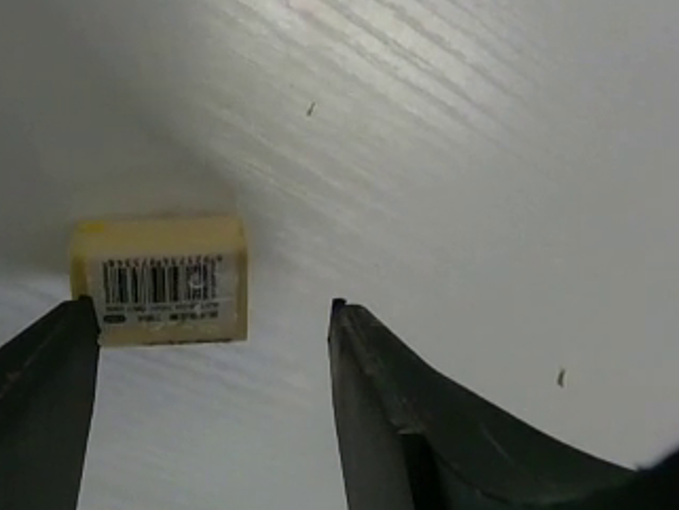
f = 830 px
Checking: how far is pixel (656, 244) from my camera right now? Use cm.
Somewhere near 20.1 centimetres.
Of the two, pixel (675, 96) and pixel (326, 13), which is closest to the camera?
Pixel (326, 13), by the look of it.
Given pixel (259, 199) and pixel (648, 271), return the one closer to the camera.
The closer one is pixel (259, 199).
